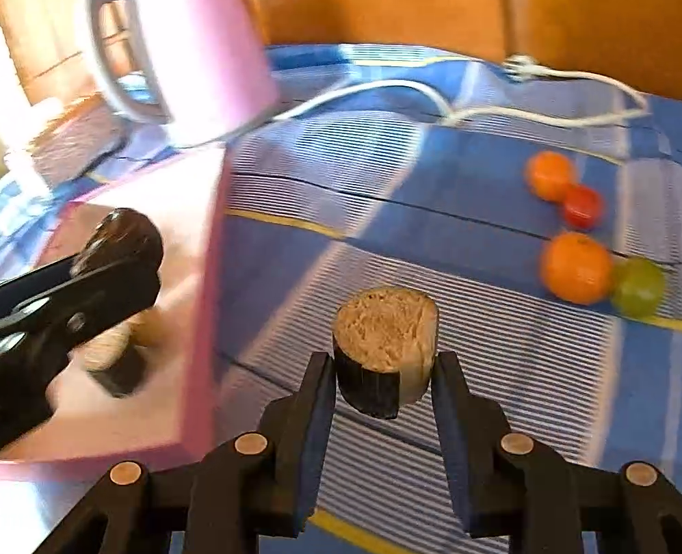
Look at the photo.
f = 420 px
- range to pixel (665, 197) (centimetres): 22.5
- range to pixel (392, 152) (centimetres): 33.4
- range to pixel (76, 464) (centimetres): 15.8
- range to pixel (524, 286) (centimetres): 21.9
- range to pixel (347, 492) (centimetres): 15.8
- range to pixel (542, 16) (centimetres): 35.5
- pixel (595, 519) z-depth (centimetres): 6.0
